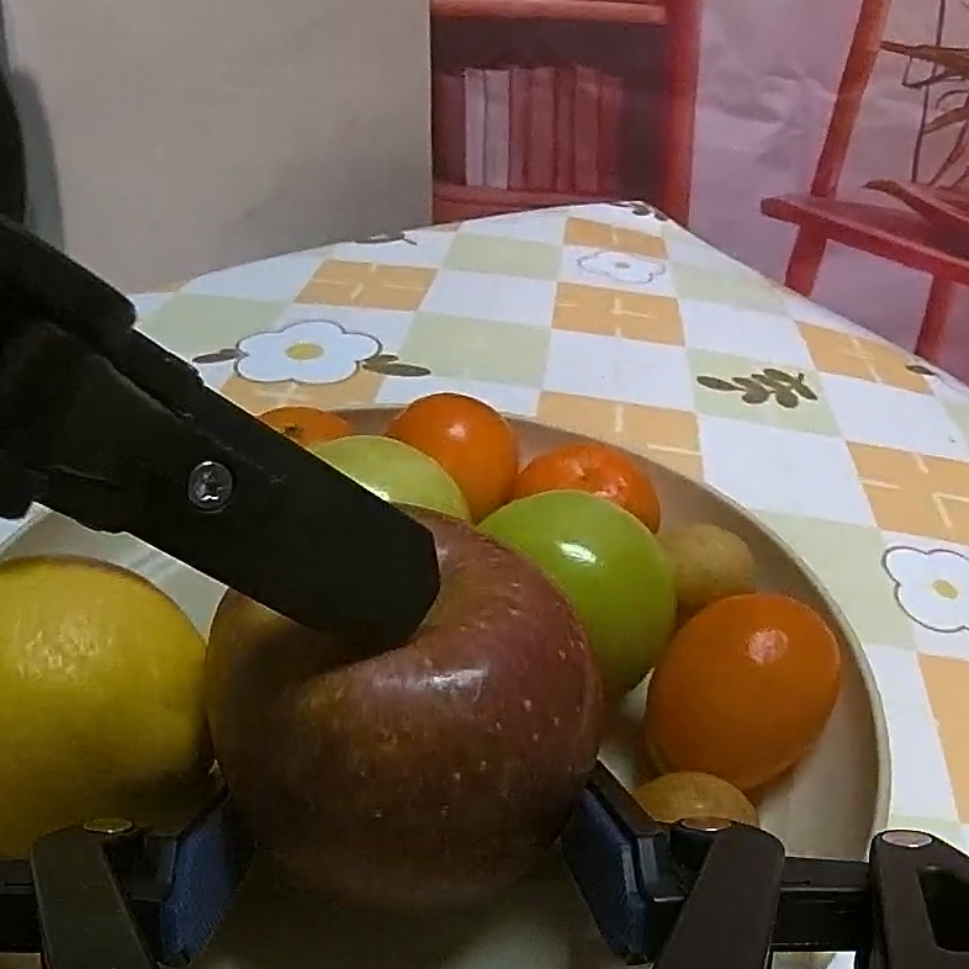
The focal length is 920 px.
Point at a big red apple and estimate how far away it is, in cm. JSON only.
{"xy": [412, 774], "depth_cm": 10.7}
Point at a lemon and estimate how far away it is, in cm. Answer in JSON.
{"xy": [56, 692], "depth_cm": 13.3}
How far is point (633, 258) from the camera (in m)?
0.432
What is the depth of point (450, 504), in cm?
18.8
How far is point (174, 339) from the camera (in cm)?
35.2
